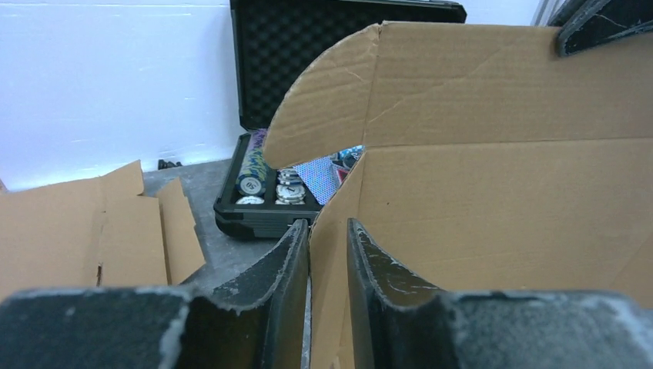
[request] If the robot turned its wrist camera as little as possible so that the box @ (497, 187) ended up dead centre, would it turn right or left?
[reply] Right
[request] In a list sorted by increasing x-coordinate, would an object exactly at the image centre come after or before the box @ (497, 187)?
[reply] Before
